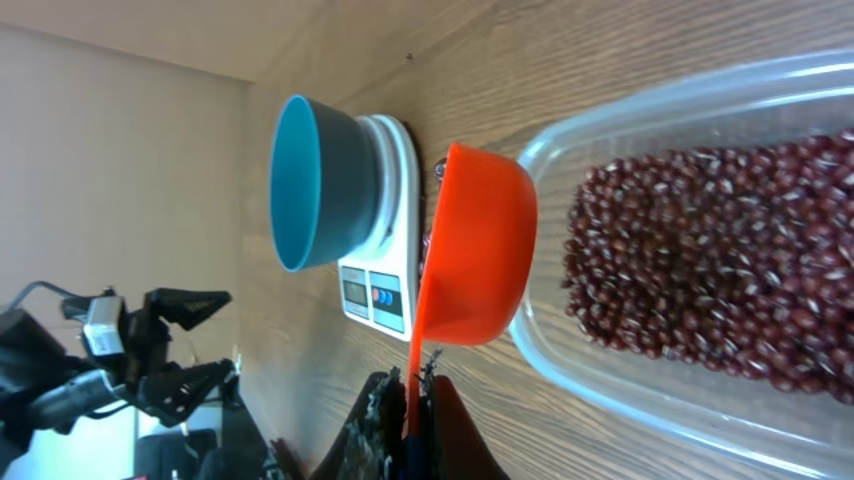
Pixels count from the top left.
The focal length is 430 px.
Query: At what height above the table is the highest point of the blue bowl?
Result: About 4.1 inches
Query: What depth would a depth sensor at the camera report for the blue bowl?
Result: About 13.4 inches
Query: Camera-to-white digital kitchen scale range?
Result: About 17.0 inches
